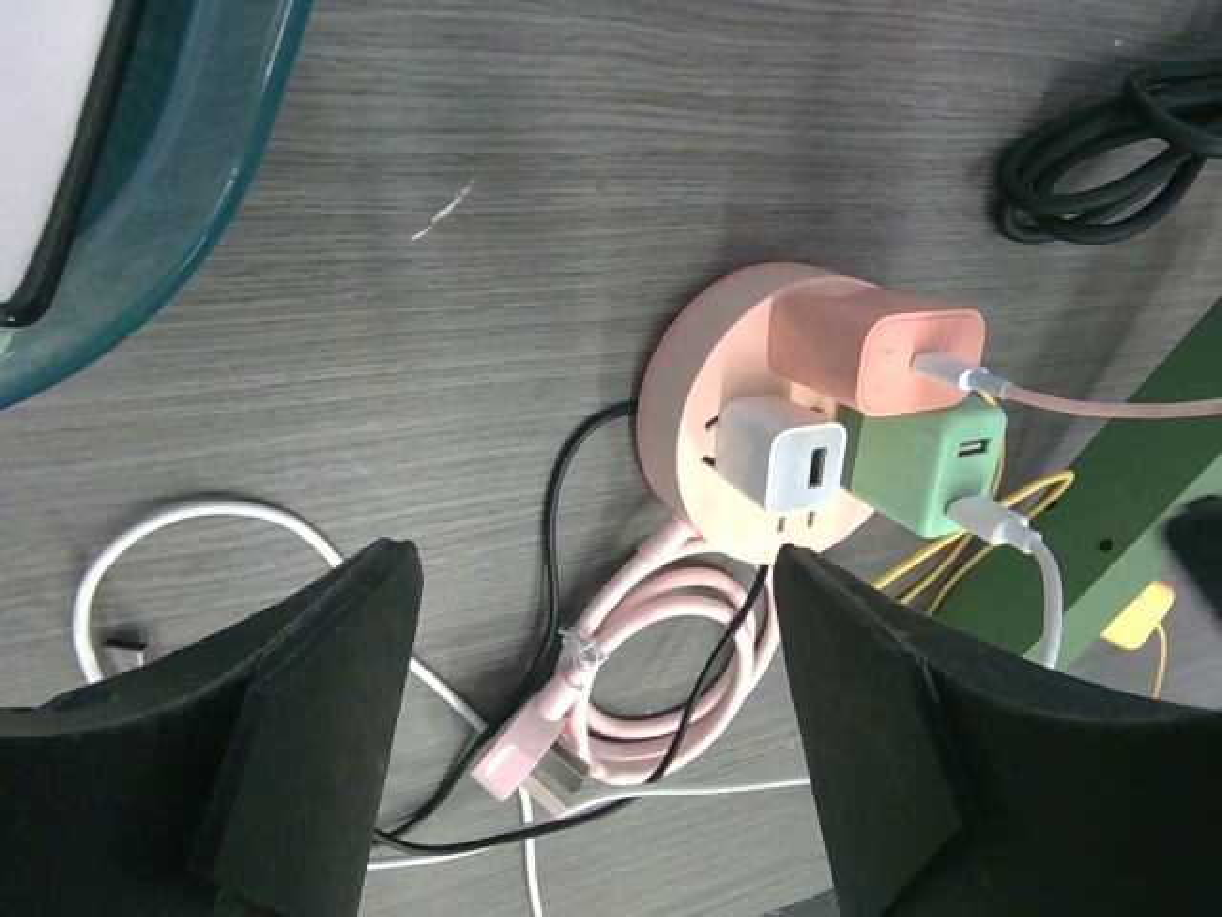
**Question:** Bucketing x into two bins where bin 0 is the right half, which does the green plug fall in, column 0 or column 1?
**Answer:** Column 0

**Question:** If you stood beside the camera facing the same way as the lens, which side is the green plug on, left or right?
**Answer:** Right

